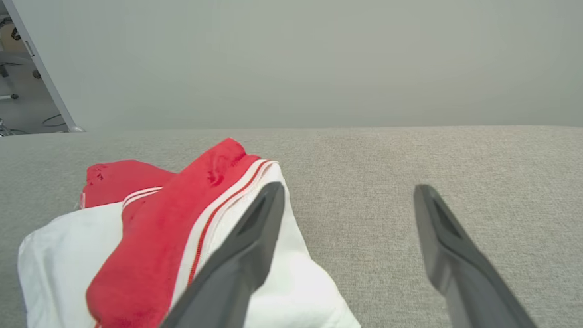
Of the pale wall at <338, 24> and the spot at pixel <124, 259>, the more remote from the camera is the pale wall at <338, 24>.
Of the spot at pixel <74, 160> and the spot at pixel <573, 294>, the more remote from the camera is the spot at pixel <74, 160>.
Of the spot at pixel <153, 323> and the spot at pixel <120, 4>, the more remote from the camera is the spot at pixel <120, 4>.
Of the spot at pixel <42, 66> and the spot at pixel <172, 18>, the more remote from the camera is the spot at pixel <42, 66>.
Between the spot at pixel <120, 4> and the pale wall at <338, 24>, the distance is 16.5 in.
